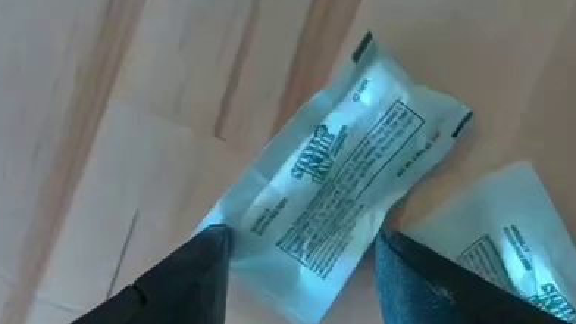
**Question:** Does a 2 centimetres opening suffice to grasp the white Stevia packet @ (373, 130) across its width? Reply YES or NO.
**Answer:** NO

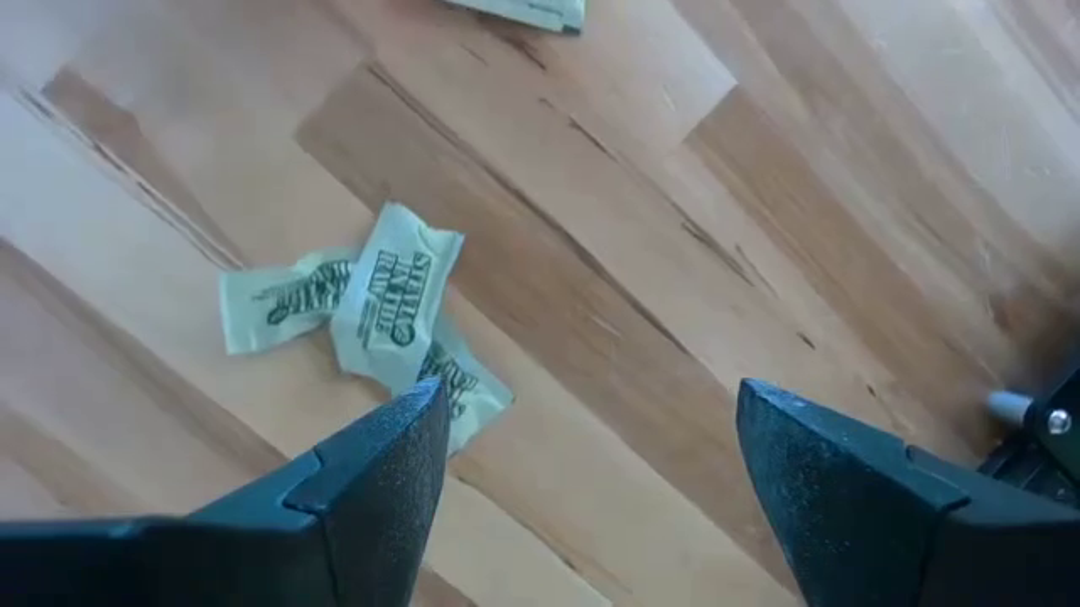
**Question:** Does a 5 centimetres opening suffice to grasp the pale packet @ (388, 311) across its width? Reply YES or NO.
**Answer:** YES

